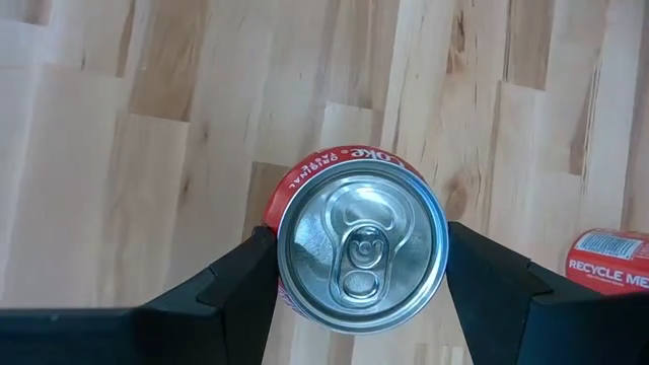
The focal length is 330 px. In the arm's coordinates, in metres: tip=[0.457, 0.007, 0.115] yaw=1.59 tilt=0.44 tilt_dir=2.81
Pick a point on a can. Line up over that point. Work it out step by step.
Can: at (355, 217)
Going straight down, the gripper lands at: (356, 242)
Error right in the image: about -0.004 m
Error up in the image: about 0.009 m
Image right, in the arm's axes = (cos(yaw), sin(yaw)) = (cos(1.59), sin(1.59)) = (-0.019, 1.000)
Image up, in the arm's axes = (-sin(yaw), cos(yaw)) = (-1.000, -0.019)
Move = error right * image right + error up * image up = -0.004 * (-0.019, 1.000) + 0.009 * (-1.000, -0.019) = (-0.009, -0.004) m
Goal = tip + move = (0.457, 0.007) + (-0.009, -0.004) = (0.448, 0.003) m
Distance to move = sqrt((-0.009)^2 + (-0.004)^2) = 0.010 m
Already lined up (within 0.02 m)? 0.010 < 0.02, so yes
